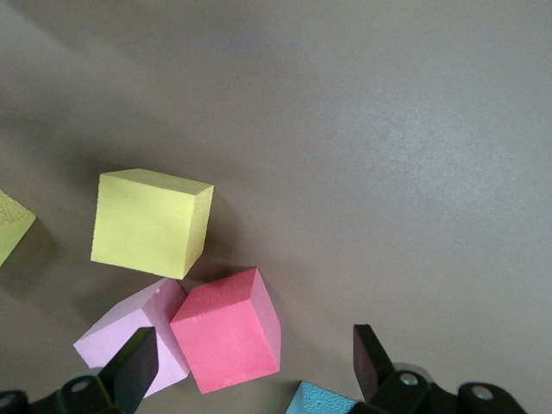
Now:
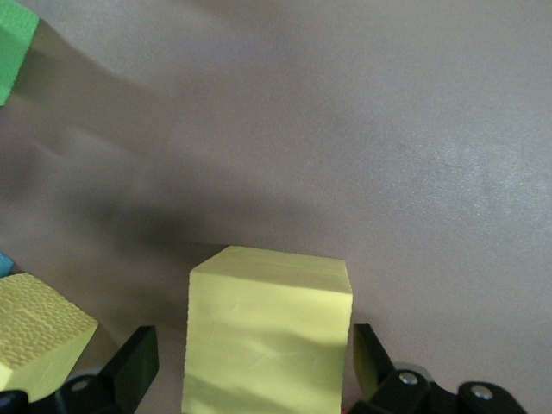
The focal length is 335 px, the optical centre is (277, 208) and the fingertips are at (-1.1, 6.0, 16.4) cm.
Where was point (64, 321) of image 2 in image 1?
[9, 210]
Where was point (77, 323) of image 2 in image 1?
[19, 213]
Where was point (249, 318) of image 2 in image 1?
[134, 205]
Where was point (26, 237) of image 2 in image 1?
out of view
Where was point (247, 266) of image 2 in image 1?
[140, 177]
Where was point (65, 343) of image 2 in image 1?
[11, 224]
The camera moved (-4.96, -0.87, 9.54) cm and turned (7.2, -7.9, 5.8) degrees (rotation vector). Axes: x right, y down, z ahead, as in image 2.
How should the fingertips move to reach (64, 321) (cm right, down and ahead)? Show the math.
In image 1: (9, 210)
Lens distortion: small
With the camera's turn undone = (9, 210) rotated by (-7.2, 7.9, -5.8) degrees = (78, 273)
Disparity in y = 273 − 321 = -48 px
Pixels from centre = 273 − 208 = 65 px
Depth = (focal length × move down − pixels from centre × move ahead) ÷ disparity = (335 × (-0.87) − 65 × 9.54) ÷ (-48) = (-291.45 − 620.1) ÷ (-48) = -911.55 ÷ (-48) = 19.0 cm
Right of the camera ≈ -12.3 cm
Down from the camera ≈ 6.5 cm
Offset = (right, down, depth) − fingertips = (-12.3, 6.5, 19.0) − (-1.1, 6.0, 16.4) = (-11.2, 0.5, 2.6) cm
Between the fingers? no
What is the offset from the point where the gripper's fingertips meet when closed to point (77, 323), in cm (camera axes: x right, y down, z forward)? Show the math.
In image 1: (19, 213)
Lens distortion: small
With the camera's turn undone = (19, 213) rotated by (-7.2, 7.9, -5.8) degrees = (87, 275)
Disparity in y = 275 − 323 = -48 px
Pixels from centre = 275 − 208 = 67 px
Depth = (focal length × move down − pixels from centre × move ahead) ÷ disparity = (335 × (-0.87) − 67 × 9.54) ÷ (-48) = (-291.45 − 639.18) ÷ (-48) = -930.63 ÷ (-48) = 19.4 cm
Right of the camera ≈ -11.8 cm
Down from the camera ≈ 6.8 cm
Offset = (right, down, depth) − fingertips = (-11.8, 6.8, 19.4) − (-1.1, 6.0, 16.4) = (-10.7, 0.8, 3.0) cm
Between the fingers? no
